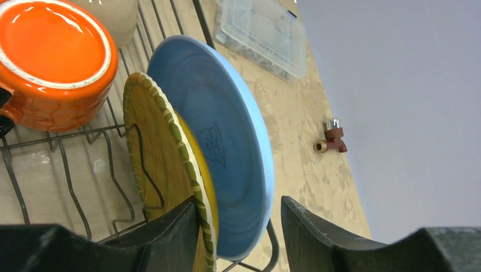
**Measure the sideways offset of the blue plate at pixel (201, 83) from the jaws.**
Something like 0.029m to the left.

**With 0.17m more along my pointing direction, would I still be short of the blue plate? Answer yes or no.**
No

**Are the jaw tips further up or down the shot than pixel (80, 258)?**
The jaw tips are further up in the shot.

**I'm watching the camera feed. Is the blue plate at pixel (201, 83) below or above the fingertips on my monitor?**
The blue plate at pixel (201, 83) appears above the fingertips in the picture.

